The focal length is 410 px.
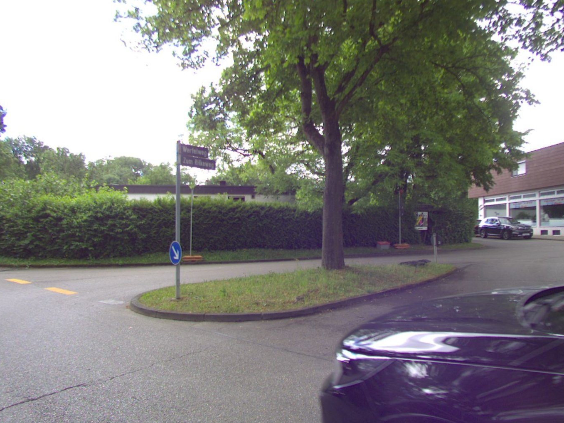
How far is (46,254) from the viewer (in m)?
17.3

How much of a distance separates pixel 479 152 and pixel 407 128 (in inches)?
379

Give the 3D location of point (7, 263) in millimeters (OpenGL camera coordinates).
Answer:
(-11183, -2059, -16896)

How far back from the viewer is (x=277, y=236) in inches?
791

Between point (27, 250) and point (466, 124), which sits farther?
point (27, 250)

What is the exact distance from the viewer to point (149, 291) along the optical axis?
381 inches

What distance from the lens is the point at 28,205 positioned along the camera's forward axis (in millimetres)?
17692

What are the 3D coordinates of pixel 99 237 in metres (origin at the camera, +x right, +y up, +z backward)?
(-7.43, -1.01, -16.88)

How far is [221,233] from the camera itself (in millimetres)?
19014

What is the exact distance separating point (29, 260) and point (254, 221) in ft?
31.2

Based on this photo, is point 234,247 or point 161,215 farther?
point 234,247

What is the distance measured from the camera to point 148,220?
1791 centimetres

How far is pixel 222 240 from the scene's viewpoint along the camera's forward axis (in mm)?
18974

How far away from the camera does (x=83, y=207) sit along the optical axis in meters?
17.2

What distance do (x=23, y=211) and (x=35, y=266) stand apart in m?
2.46

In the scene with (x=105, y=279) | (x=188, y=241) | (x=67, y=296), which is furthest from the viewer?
(x=188, y=241)

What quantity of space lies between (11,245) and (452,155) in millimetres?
21811

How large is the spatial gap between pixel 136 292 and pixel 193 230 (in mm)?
8894

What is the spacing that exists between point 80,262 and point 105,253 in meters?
1.02

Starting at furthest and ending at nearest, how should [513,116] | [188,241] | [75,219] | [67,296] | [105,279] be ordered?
[188,241] → [75,219] → [105,279] → [513,116] → [67,296]

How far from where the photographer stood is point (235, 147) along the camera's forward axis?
26.7 m

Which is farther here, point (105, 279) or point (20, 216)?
point (20, 216)

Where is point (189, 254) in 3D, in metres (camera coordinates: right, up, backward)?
(-3.90, -1.79, -17.49)
